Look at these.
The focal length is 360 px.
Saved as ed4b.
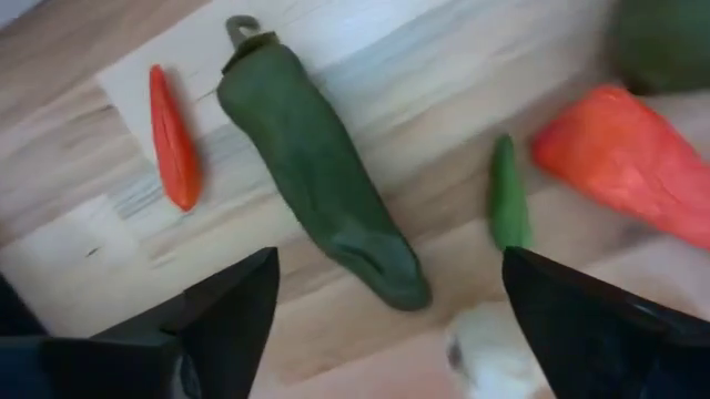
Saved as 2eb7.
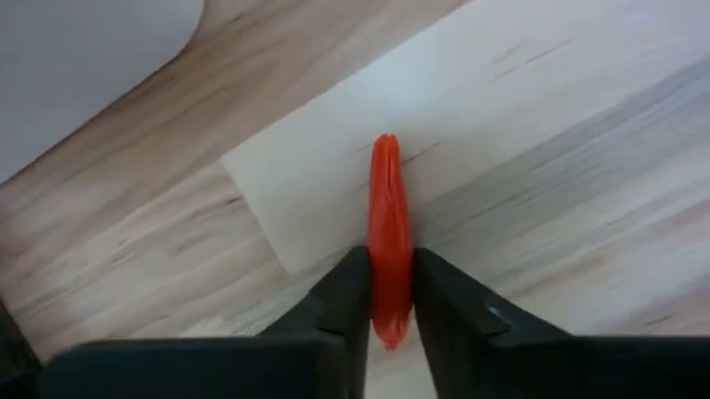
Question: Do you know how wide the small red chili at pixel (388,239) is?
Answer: 1.2 centimeters

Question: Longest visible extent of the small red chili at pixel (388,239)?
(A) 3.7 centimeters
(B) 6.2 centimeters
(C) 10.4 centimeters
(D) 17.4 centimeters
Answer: B

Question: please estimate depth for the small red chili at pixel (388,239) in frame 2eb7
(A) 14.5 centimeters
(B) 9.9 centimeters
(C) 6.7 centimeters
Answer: B

